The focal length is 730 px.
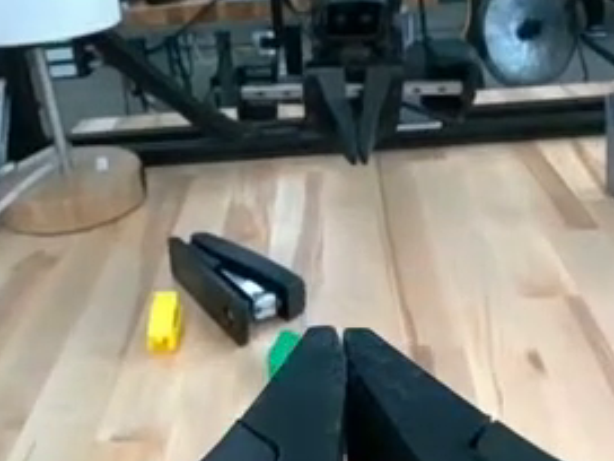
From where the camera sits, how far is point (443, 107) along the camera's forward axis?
1.935 feet

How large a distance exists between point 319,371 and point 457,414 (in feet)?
0.060

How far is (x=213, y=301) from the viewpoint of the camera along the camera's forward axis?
0.510m

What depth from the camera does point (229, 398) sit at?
43.5 cm

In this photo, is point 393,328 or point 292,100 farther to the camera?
point 292,100

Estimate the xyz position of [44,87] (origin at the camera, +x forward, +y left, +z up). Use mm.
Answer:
(668, 242, 131)

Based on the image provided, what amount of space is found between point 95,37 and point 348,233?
1.056ft

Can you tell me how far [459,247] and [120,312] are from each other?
0.264 m

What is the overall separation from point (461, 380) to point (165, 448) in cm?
17.6

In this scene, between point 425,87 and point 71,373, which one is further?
point 425,87

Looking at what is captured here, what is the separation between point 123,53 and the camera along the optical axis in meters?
0.730

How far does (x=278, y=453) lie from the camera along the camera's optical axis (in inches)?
2.68

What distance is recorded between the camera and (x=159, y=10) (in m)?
1.695

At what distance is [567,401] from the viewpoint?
41.2 centimetres

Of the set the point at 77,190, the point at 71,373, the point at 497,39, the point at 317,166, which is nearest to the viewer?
the point at 71,373

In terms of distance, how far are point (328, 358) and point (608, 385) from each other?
377 millimetres

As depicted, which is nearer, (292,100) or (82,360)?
(82,360)

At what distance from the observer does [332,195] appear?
2.253ft

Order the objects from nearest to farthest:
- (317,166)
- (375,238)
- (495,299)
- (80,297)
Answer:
1. (495,299)
2. (80,297)
3. (375,238)
4. (317,166)

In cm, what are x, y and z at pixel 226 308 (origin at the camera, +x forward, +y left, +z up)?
(49.1, 5.4, -5.2)

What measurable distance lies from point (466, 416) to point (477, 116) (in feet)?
2.443

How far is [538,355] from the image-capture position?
17.80 inches

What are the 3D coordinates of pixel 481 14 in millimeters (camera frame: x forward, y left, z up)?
(3082, -723, 893)
